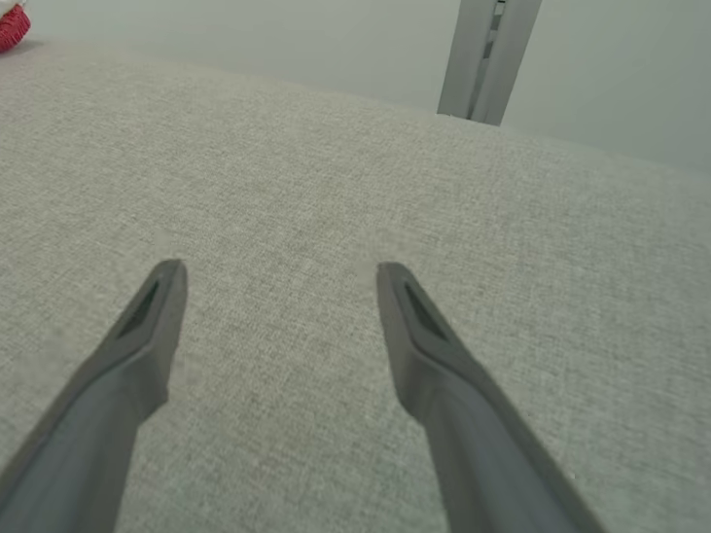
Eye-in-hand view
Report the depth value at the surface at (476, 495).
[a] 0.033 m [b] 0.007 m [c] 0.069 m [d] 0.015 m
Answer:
c
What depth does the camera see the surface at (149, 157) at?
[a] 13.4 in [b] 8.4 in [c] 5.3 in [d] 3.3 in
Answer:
b
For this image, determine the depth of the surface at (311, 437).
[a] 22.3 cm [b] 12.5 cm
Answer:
b
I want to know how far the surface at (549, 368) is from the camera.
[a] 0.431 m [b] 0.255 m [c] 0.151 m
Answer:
c
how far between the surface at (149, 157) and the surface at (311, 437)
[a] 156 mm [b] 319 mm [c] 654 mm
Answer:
a
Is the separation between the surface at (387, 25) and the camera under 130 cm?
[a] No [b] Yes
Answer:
b
